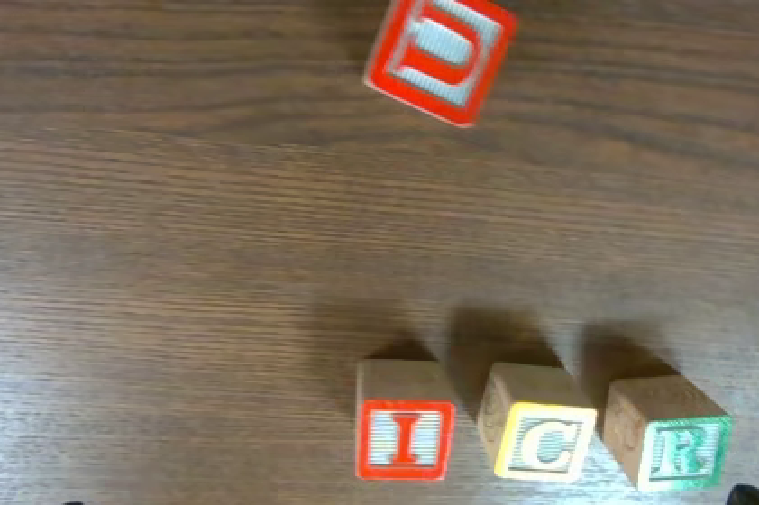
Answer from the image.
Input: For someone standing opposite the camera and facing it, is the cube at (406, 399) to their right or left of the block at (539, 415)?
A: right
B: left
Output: A
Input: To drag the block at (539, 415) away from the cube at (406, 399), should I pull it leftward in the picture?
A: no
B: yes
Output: A
